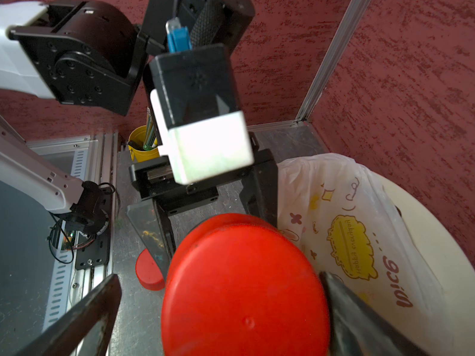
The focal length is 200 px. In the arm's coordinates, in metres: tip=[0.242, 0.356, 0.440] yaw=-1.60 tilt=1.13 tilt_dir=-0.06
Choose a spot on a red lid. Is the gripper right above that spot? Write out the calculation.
Red lid: at (244, 299)
Going straight down, the gripper lands at: (217, 287)
Error right in the image ≈ 0.009 m
Error up in the image ≈ -0.007 m
Image right, in the arm's axes = (cos(yaw), sin(yaw)) = (cos(-1.60), sin(-1.60)) = (-0.029, -1.000)
Image up, in the arm's axes = (-sin(yaw), cos(yaw)) = (1.000, -0.029)
Move = error right × image right + error up × image up = 0.009 × (-0.029, -1.000) + (-0.007) × (1.000, -0.029) = (-0.007, -0.009) m
Target = tip + move = (0.242, 0.356) + (-0.007, -0.009) = (0.235, 0.347) m
Distance to move = √((-0.007)² + (-0.009)²) = 0.011 m
Lined up (within 0.02 m)? 0.011 < 0.02, so yes
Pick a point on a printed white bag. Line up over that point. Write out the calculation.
Printed white bag: at (340, 220)
Going straight down, the gripper lands at: (217, 287)
Error right in the image ≈ 0.220 m
Error up in the image ≈ 0.133 m
Image right, in the arm's axes = (cos(yaw), sin(yaw)) = (cos(-1.60), sin(-1.60)) = (-0.029, -1.000)
Image up, in the arm's axes = (-sin(yaw), cos(yaw)) = (1.000, -0.029)
Move = error right × image right + error up × image up = 0.220 × (-0.029, -1.000) + 0.133 × (1.000, -0.029) = (0.127, -0.224) m
Target = tip + move = (0.242, 0.356) + (0.127, -0.224) = (0.369, 0.132) m
Distance to move = √(0.127² + (-0.224)²) = 0.257 m
Lined up before the move (within 0.02 m)? 0.257 ≥ 0.02, so no
